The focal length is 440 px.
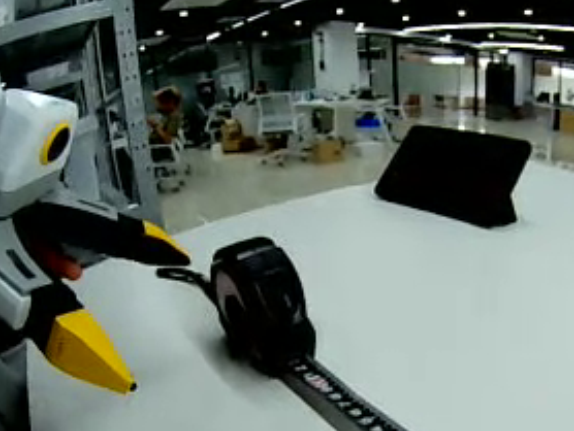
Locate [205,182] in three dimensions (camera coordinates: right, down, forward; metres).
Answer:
(-0.728, -0.318, 3.908)

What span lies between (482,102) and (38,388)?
5758 millimetres

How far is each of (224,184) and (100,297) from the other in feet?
10.96

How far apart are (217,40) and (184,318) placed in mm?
5897

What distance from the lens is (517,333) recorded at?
31.1cm

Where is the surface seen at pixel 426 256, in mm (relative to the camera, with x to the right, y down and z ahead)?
(152, 42, 463)

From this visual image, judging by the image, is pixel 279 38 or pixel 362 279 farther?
pixel 279 38

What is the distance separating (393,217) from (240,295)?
0.36 meters

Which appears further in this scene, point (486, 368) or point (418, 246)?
point (418, 246)

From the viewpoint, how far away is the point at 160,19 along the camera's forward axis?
199.68 inches

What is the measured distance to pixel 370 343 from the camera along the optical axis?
31.8 cm

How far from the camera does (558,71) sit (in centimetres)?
465.4

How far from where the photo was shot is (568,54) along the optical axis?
179.02 inches

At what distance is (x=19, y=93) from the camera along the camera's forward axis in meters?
0.21

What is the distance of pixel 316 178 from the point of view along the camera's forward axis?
11.892 feet

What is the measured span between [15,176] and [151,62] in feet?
19.39

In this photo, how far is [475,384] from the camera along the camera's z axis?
0.847ft

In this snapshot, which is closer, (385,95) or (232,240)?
(232,240)

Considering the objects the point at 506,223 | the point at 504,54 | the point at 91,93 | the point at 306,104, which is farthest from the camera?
the point at 504,54

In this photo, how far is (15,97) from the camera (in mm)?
207

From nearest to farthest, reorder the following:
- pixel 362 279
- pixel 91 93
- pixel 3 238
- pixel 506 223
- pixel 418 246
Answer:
1. pixel 3 238
2. pixel 362 279
3. pixel 418 246
4. pixel 506 223
5. pixel 91 93

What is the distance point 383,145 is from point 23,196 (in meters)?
4.64

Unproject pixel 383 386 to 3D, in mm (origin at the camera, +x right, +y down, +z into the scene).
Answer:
(63, 112, 267)
